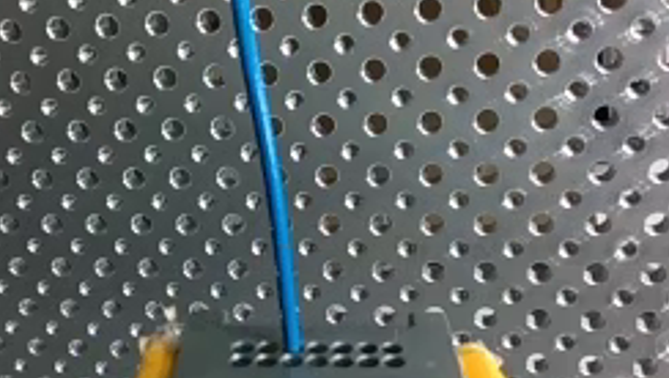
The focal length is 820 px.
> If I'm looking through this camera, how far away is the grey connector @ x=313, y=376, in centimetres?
11.2 centimetres
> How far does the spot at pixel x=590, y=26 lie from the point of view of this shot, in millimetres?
286 millimetres
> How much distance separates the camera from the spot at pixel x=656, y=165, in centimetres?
30.2 centimetres
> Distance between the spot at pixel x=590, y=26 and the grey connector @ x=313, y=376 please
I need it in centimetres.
21.2 centimetres
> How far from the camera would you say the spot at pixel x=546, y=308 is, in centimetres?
32.2 centimetres
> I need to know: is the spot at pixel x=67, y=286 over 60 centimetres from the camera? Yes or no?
No
